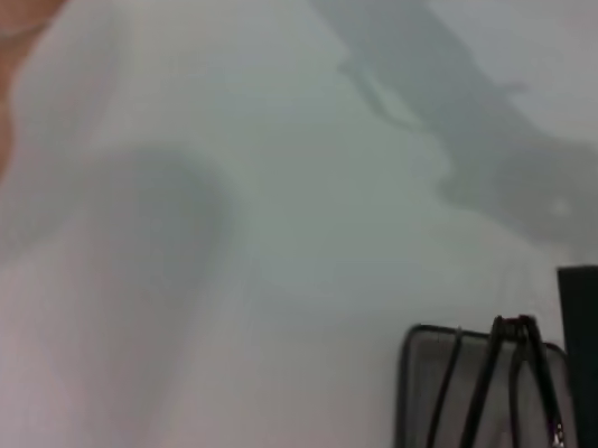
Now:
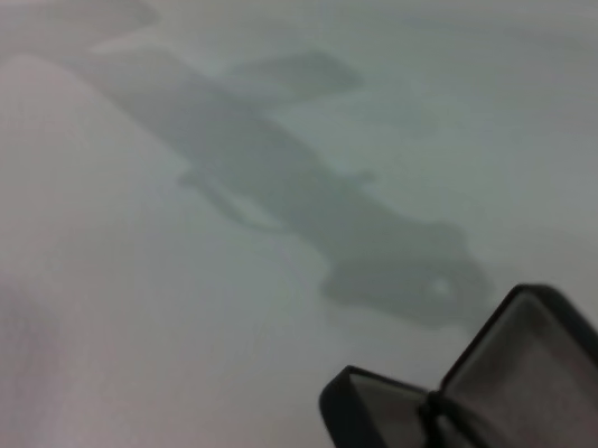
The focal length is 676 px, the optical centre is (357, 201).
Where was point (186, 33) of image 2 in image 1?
out of view
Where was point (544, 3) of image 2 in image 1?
out of view
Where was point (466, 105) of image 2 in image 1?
out of view
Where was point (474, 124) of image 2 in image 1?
out of view
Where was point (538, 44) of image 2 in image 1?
out of view
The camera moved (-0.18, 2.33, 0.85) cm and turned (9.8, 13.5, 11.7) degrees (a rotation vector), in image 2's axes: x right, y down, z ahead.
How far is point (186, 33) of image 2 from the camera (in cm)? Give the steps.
Match in image 1: out of view, so can't triangulate
Estimated depth ≈ 47.0 cm
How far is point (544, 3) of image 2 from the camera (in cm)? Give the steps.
Match in image 1: out of view, so can't triangulate
Estimated depth ≈ 63.3 cm
